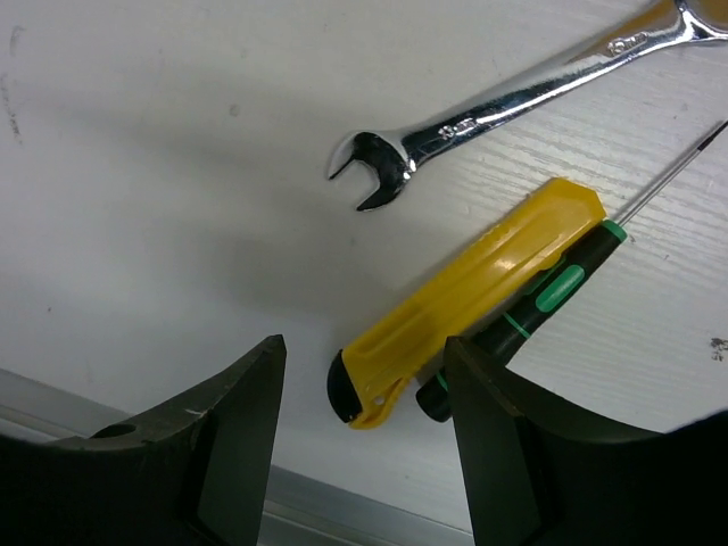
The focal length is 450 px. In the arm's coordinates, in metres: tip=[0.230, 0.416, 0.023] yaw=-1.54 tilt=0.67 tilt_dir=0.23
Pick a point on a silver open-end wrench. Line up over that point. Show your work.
Silver open-end wrench: pixel (395, 154)
Where the gripper would land: (373, 326)
Offset right in the picture ≈ 0.008 m
Offset up in the picture ≈ 0.065 m
Picture right, in the arm's axes = (cos(yaw), sin(yaw)) = (cos(-1.54), sin(-1.54)) = (0.031, -1.000)
Picture up, in the arm's axes = (-sin(yaw), cos(yaw)) = (1.000, 0.031)
Move = offset right × picture right + offset up × picture up = 0.008 × (0.031, -1.000) + 0.065 × (1.000, 0.031) = (0.065, -0.006) m
New position = tip + move = (0.230, 0.416) + (0.065, -0.006) = (0.295, 0.410) m
Distance to move = √(0.065² + (-0.006)²) = 0.065 m
Lined up already (within 0.02 m)? 0.065 ≥ 0.02, so no
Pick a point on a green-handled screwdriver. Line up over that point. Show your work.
Green-handled screwdriver: pixel (504, 336)
Where the gripper would land: (373, 326)
Offset right in the picture ≈ 0.048 m
Offset up in the picture ≈ -0.001 m
Picture right, in the arm's axes = (cos(yaw), sin(yaw)) = (cos(-1.54), sin(-1.54)) = (0.031, -1.000)
Picture up, in the arm's axes = (-sin(yaw), cos(yaw)) = (1.000, 0.031)
Move = offset right × picture right + offset up × picture up = 0.048 × (0.031, -1.000) + (-0.001) × (1.000, 0.031) = (0.000, -0.048) m
New position = tip + move = (0.230, 0.416) + (0.000, -0.048) = (0.230, 0.368) m
Distance to move = √(0.000² + (-0.048)²) = 0.048 m
Lined up already (within 0.02 m)? 0.048 ≥ 0.02, so no
